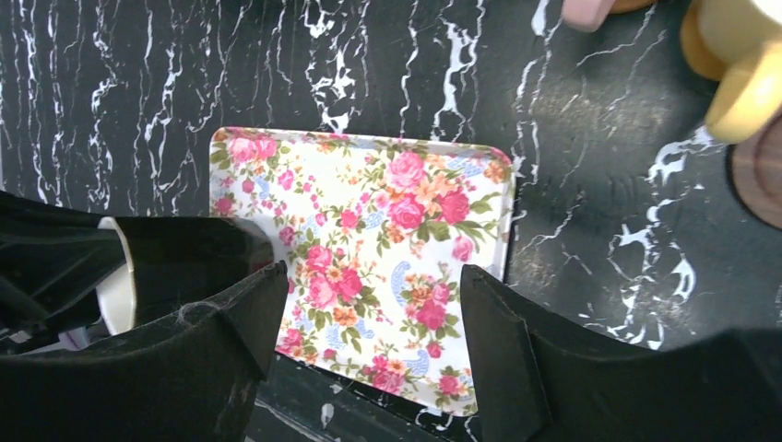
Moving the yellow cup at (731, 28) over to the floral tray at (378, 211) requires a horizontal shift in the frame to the left.
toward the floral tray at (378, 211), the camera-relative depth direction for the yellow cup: farther
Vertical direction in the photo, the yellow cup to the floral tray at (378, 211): down.
